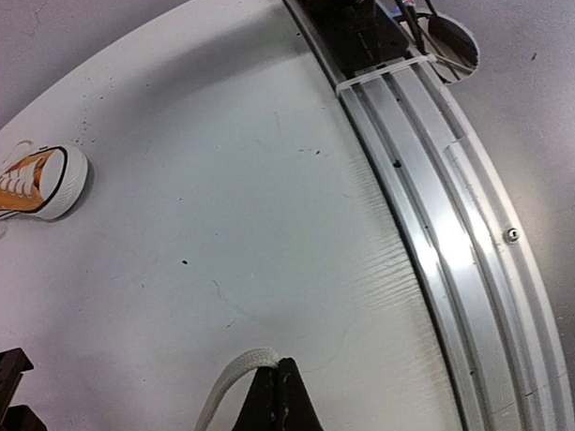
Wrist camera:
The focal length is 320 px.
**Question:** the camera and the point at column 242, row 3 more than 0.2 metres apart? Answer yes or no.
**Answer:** yes

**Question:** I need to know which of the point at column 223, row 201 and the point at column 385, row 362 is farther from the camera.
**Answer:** the point at column 223, row 201

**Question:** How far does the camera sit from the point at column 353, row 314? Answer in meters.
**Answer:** 0.223 metres

